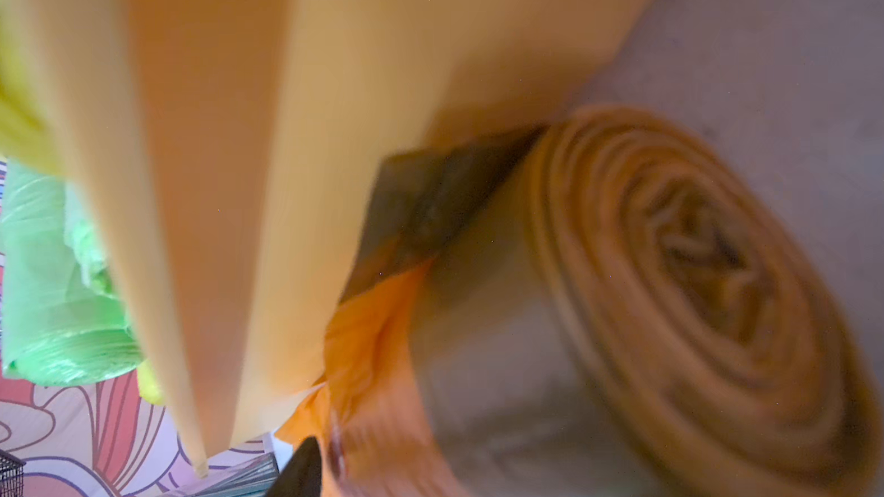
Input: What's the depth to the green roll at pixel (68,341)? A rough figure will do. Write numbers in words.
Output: fourteen centimetres
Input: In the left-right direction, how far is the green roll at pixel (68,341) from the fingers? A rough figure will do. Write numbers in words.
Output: thirteen centimetres left
